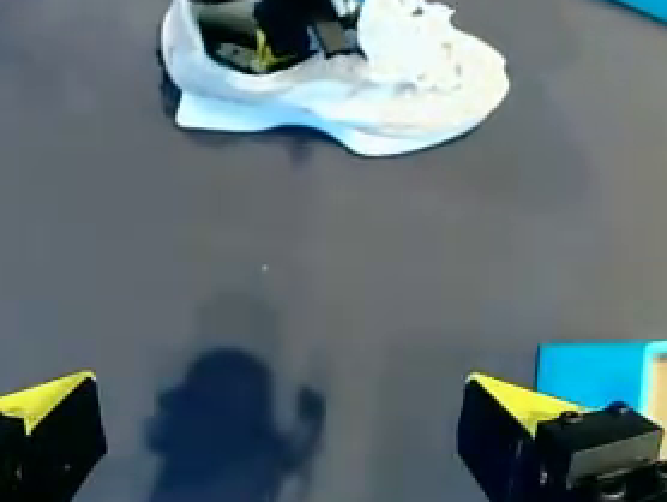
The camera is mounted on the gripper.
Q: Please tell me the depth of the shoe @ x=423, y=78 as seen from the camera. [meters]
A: 0.355 meters
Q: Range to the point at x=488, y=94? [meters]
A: 0.389 meters
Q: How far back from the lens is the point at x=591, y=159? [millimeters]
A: 463 millimeters
